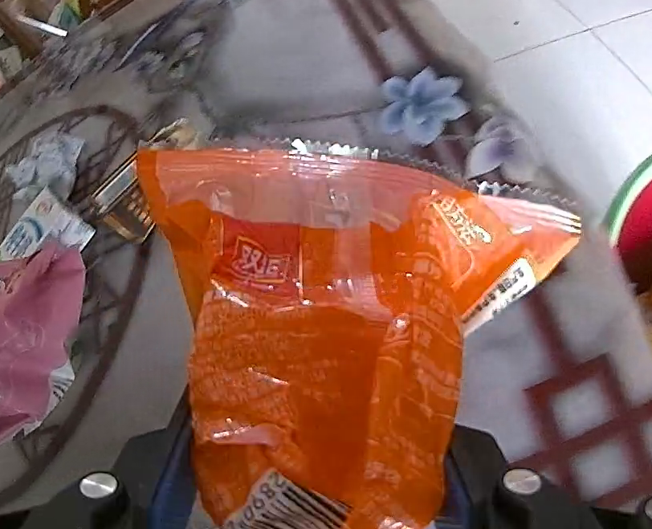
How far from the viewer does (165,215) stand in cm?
11.5

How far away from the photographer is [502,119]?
0.882 feet

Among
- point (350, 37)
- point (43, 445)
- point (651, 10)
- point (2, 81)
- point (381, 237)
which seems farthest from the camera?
point (651, 10)

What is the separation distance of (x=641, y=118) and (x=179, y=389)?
1.252 metres

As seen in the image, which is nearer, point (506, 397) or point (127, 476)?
point (127, 476)

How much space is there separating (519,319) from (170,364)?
0.629 feet

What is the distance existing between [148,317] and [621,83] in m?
1.320

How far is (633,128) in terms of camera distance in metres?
1.031

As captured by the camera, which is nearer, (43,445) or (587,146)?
(43,445)

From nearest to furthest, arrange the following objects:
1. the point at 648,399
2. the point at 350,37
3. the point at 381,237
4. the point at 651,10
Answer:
1. the point at 381,237
2. the point at 648,399
3. the point at 350,37
4. the point at 651,10

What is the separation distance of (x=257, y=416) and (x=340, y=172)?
5.7 centimetres

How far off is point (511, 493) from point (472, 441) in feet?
0.064

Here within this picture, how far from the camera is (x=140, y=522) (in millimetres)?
69

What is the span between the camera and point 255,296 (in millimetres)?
103

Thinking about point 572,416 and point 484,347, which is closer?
point 572,416

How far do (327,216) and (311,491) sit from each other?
0.192 feet

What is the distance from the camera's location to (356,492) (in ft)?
0.279

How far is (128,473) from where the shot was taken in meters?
0.080

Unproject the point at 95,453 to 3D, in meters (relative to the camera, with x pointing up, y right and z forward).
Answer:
(-0.116, -0.140, 0.264)

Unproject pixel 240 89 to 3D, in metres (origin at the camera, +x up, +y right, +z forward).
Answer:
(0.138, -0.067, 0.370)

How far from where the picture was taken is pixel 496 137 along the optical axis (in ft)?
0.862

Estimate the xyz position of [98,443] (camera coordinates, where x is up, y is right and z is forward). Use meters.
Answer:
(-0.110, -0.139, 0.267)

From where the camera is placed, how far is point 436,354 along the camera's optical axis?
9.4 centimetres
